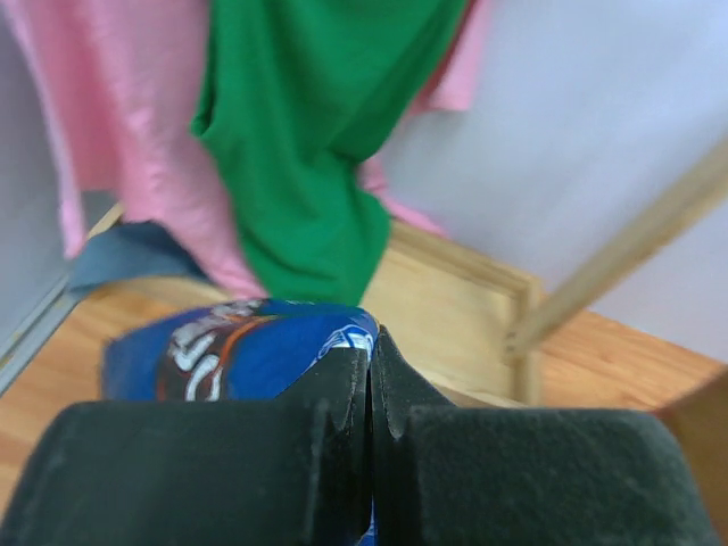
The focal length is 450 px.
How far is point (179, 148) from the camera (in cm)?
34.1
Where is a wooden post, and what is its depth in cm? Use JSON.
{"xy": [701, 188], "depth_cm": 37.2}
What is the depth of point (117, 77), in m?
0.289
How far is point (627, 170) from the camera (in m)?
0.553
